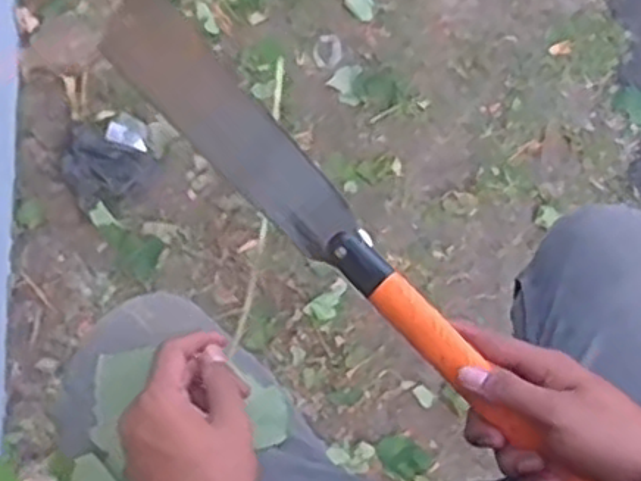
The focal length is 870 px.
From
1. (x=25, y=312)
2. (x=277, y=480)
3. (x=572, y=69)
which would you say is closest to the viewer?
(x=277, y=480)

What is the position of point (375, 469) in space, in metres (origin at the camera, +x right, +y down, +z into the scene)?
(0.153, 0.625, 2.341)

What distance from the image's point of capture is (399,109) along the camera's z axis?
2746 millimetres

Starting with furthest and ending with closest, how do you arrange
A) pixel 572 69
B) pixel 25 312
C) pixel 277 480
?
1. pixel 572 69
2. pixel 25 312
3. pixel 277 480

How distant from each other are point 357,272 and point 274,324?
1.942 meters

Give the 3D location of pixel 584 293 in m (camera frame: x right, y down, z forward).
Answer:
(0.204, 0.041, 0.657)

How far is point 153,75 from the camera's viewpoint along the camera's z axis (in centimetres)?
66.4

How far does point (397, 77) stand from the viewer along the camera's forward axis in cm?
281.9

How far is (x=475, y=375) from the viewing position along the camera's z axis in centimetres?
56.7

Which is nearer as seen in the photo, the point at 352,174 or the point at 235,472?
the point at 235,472

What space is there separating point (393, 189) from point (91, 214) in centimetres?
88.5

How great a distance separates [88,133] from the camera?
2660 millimetres

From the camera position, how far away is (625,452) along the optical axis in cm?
52.4

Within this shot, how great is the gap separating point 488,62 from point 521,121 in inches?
10.13

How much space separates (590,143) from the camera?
2.665 meters

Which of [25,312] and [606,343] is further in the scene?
[25,312]

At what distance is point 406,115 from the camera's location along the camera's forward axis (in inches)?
108.33

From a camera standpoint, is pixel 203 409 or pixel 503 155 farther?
pixel 503 155

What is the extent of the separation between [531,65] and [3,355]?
1814 mm

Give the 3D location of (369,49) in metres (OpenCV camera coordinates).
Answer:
(0.166, -0.625, 2.869)

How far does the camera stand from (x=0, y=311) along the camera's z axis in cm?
237.4

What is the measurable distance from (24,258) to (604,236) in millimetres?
2169

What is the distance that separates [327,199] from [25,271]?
2.127 m
